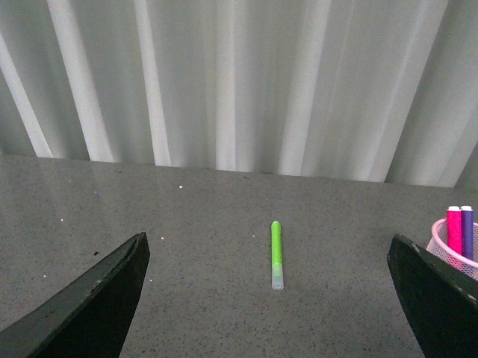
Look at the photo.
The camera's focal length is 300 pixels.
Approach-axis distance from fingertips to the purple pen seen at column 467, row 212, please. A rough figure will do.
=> 0.24 m
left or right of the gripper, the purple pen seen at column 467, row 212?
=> right
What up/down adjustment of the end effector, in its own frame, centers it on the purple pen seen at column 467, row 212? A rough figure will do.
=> 0.16 m down
